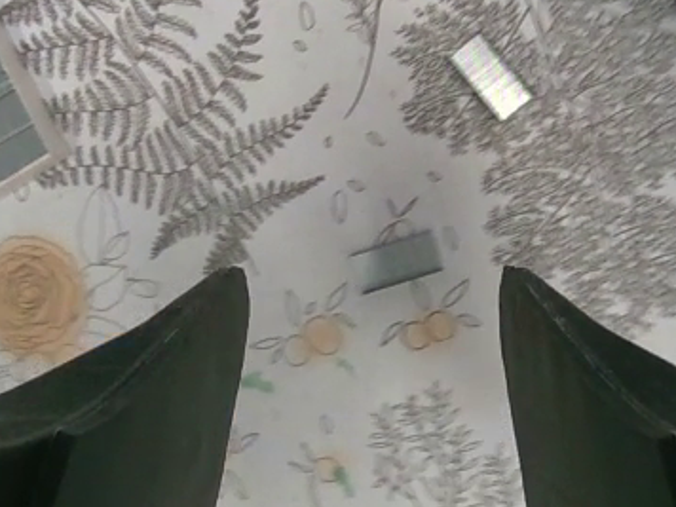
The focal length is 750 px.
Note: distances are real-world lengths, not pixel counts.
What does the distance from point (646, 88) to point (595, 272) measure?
0.057 meters

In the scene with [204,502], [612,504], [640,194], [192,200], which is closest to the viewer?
[612,504]

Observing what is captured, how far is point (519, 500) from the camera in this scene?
23.6 cm

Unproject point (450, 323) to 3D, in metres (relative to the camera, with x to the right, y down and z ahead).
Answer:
(0.035, 0.021, 0.232)

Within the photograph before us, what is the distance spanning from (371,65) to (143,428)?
161 mm

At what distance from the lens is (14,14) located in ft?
0.792

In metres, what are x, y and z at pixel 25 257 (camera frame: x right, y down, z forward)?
(-0.102, 0.001, 0.251)

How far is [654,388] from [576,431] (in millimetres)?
12

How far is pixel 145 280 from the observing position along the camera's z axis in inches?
9.67

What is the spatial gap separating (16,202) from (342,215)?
0.108 meters

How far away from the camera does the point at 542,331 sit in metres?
0.110

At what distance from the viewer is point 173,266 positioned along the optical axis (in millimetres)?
244

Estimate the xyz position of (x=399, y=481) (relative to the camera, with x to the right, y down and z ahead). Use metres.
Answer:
(0.020, 0.071, 0.241)

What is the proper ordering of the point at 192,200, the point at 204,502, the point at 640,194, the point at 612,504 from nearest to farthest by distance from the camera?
1. the point at 612,504
2. the point at 204,502
3. the point at 640,194
4. the point at 192,200

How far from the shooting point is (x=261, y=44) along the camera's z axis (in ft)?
0.756

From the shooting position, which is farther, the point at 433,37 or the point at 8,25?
the point at 8,25

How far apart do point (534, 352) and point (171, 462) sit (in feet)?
0.181

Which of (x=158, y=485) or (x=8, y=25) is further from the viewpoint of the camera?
(x=8, y=25)

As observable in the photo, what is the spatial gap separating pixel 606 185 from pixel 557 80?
0.114ft

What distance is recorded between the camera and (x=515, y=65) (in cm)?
21.9

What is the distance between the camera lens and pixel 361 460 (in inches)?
9.53

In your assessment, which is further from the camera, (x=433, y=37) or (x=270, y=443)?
(x=270, y=443)

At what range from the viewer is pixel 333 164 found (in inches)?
9.12
